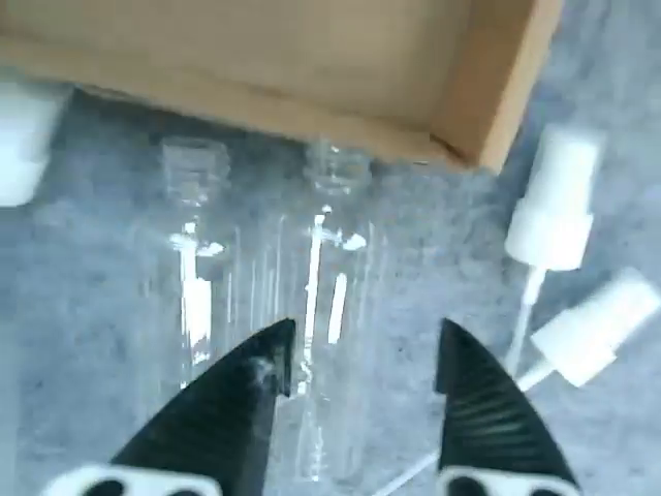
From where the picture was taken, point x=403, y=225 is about 16.1 cm away.
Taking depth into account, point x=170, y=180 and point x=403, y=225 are 8.0 cm apart.
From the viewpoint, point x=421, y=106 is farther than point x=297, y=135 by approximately 3.3 cm.
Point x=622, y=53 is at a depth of 14.0 cm.
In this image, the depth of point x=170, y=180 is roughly 15.5 cm.
